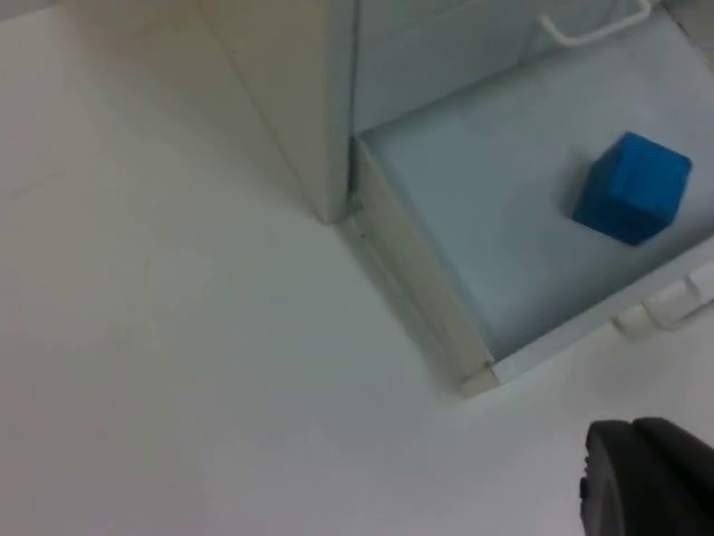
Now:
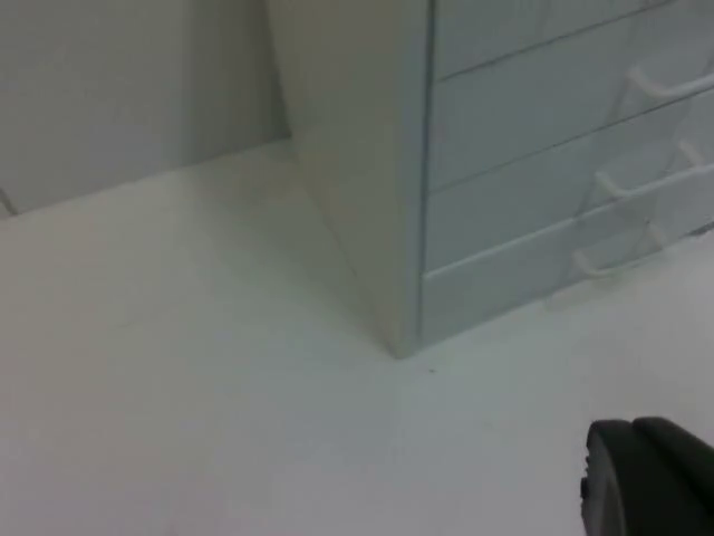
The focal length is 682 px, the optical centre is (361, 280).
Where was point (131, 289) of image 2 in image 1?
[6, 162]
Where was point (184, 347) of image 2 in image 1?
[81, 227]
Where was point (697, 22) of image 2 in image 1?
out of view
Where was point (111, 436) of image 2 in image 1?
[11, 331]
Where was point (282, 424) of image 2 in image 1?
[203, 305]
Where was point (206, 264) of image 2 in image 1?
[93, 126]
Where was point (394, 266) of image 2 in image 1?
[314, 131]
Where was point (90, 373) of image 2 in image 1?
out of view
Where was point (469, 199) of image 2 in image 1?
[397, 51]
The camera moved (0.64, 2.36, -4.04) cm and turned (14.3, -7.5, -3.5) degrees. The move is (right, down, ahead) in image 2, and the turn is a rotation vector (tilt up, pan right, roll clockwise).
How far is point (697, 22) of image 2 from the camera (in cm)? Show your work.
Same point in image 1: out of view, so can't triangulate
Depth by eye ≈ 37.7 cm
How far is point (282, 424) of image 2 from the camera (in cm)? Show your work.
Same point in image 1: (203, 305)
Lens distortion: small
Without the rotation = (203, 305) rotated by (-14.3, 7.5, 3.5) degrees = (284, 471)
Disparity in y = 471 − 424 = 47 px
Pixels from centre = 471 − 280 = 191 px
Depth = (focal length × move down − pixels from centre × move ahead) / disparity = (682 × 2.36 − 191 × (-4.04)) / 47 = (1609.52 − (-771.64)) / 47 = 2381.16 / 47 = 50.7 cm
